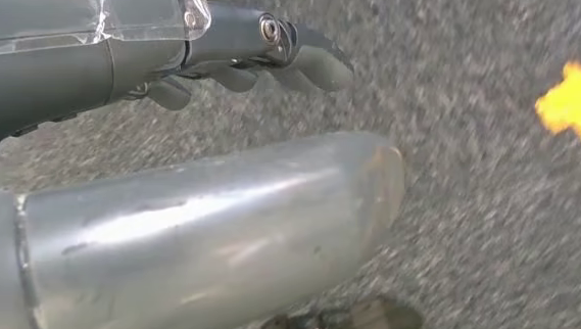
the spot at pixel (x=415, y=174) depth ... 50.4 cm.
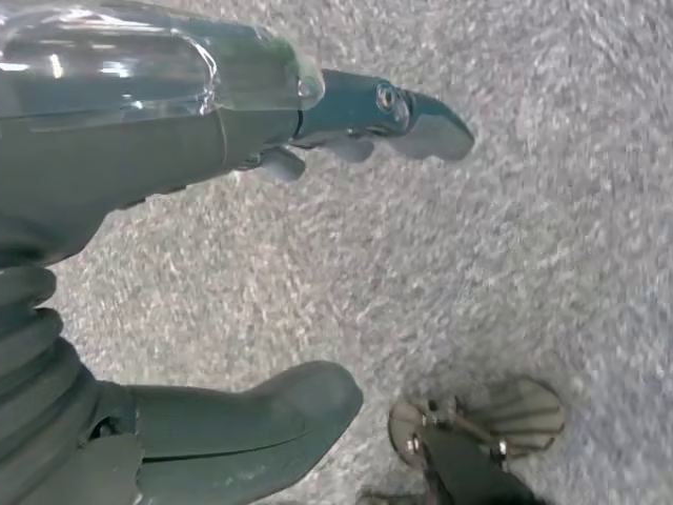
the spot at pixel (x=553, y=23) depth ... 46.8 cm.
